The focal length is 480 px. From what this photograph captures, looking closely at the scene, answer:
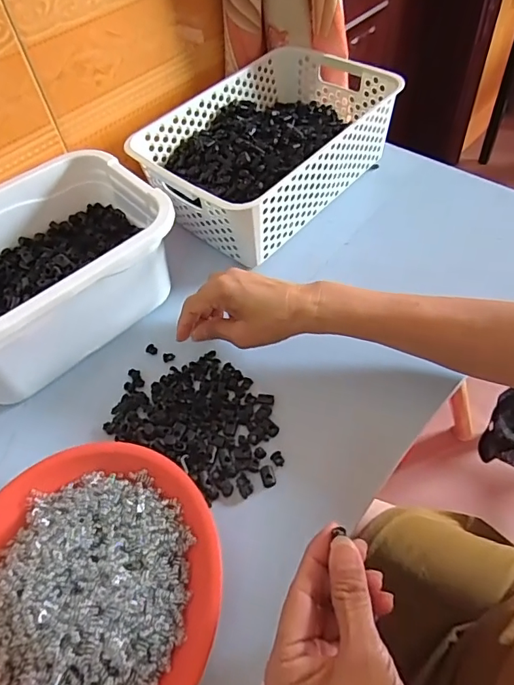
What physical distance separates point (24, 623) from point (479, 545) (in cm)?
40.1

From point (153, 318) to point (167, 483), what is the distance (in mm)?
179

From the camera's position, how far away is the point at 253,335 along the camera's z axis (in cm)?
43.6

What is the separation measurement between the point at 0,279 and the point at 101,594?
1.052 feet

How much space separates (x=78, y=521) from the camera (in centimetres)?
38.9

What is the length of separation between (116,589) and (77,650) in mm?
37

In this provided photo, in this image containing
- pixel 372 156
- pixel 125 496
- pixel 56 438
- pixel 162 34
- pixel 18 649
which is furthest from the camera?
pixel 372 156

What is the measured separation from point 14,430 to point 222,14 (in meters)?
0.54

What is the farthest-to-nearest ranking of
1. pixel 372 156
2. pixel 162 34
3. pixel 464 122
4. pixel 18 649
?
pixel 464 122
pixel 372 156
pixel 162 34
pixel 18 649

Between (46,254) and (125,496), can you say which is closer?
(125,496)

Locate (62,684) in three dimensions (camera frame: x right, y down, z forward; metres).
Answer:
(-0.120, 0.201, 0.344)

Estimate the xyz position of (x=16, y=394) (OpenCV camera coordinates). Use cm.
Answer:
(-22.5, 4.1, 46.3)

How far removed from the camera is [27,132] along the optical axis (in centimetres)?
47.9

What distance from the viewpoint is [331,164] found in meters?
0.52

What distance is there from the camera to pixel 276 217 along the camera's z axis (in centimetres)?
50.1

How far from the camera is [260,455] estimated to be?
0.44 m

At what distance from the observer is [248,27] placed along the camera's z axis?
21.69 inches

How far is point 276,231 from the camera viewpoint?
525 mm

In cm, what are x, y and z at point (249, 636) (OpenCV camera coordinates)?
(-0.6, 18.9, 37.4)

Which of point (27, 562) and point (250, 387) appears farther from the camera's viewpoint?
point (250, 387)

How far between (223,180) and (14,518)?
36.5cm

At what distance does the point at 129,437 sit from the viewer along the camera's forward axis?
444 mm

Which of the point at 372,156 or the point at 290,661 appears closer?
the point at 290,661
